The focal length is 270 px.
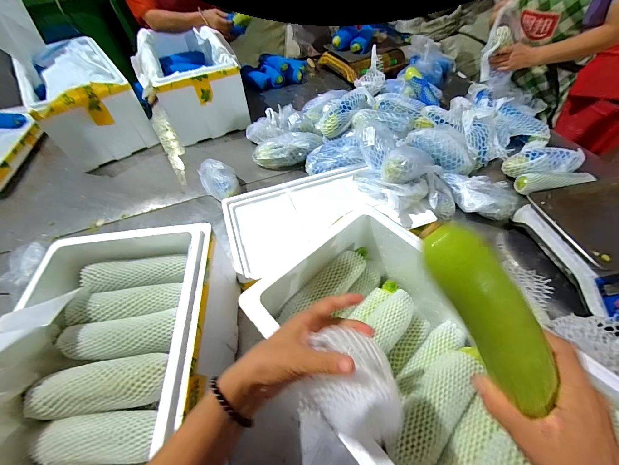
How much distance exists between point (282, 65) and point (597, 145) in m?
1.91

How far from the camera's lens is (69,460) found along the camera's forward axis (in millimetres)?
355

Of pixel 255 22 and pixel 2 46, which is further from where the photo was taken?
pixel 255 22

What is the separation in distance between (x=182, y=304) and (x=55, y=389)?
0.682 feet

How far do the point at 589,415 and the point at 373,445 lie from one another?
0.19 metres

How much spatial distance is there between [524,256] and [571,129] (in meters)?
1.62

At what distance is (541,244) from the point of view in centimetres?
66.7

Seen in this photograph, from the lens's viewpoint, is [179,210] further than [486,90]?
No

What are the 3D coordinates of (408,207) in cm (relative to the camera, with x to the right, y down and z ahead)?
(28.1, -7.2, 75.7)

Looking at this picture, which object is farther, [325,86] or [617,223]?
[325,86]

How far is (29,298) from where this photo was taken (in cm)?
42.4

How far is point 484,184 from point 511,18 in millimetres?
592

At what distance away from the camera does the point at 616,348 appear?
48.3cm

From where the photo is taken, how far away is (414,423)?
1.159 ft

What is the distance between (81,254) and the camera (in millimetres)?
512

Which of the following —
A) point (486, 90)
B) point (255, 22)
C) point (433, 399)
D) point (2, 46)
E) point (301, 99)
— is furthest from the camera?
point (255, 22)

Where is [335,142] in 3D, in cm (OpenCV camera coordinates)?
(8.6, -29.5, 87.9)

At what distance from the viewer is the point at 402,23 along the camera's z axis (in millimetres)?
1428

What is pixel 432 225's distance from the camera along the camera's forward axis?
72.3cm

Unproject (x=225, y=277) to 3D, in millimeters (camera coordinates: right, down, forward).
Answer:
(-171, 92, 544)

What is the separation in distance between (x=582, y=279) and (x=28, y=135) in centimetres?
180.0

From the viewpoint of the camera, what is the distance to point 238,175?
92.8 cm

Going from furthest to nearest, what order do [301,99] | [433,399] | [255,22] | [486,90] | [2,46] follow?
[255,22] → [301,99] → [486,90] → [2,46] → [433,399]
